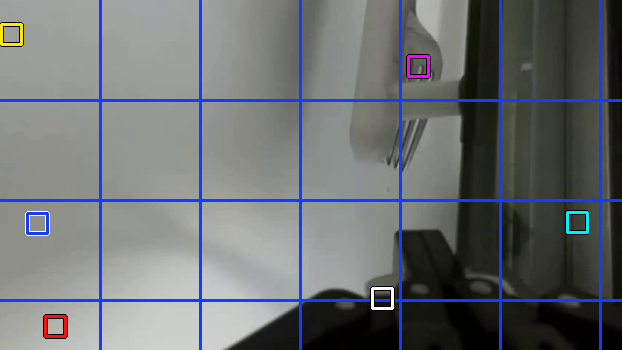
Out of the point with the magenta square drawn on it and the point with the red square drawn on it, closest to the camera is the point with the red square drawn on it.
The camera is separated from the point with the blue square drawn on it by 137mm.
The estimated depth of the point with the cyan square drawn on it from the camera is 296mm.
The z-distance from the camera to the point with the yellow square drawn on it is 141mm.
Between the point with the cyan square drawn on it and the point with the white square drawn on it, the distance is 210mm.
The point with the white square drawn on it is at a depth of 133mm.
